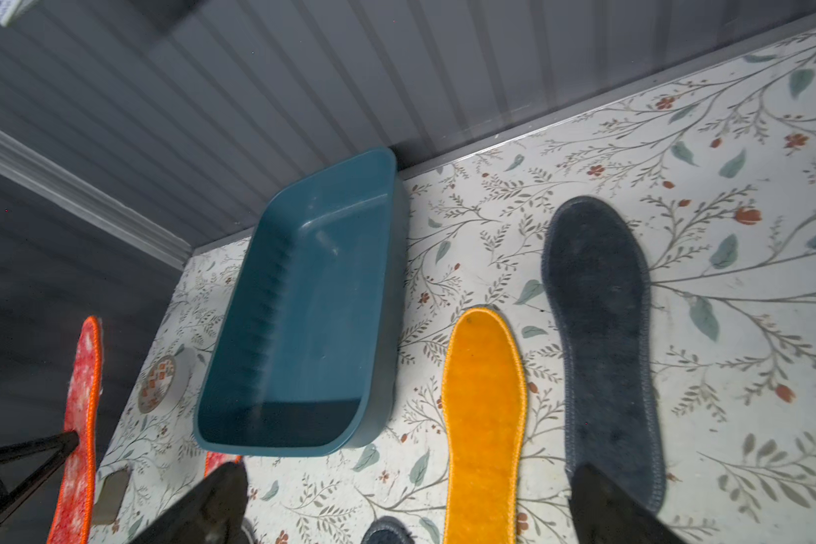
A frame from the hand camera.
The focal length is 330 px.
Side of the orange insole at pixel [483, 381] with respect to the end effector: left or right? right
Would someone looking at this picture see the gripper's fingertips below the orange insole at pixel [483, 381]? yes
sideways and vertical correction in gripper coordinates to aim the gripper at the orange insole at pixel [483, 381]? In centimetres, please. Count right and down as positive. (6.5, 11.8)
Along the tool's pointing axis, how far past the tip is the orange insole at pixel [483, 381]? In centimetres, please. 18.0
